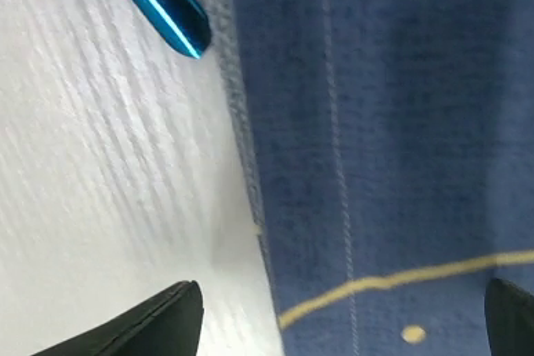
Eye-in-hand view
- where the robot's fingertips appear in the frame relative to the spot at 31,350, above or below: above
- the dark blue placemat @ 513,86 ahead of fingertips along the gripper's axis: 2.2 cm
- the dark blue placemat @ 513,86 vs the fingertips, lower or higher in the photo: higher
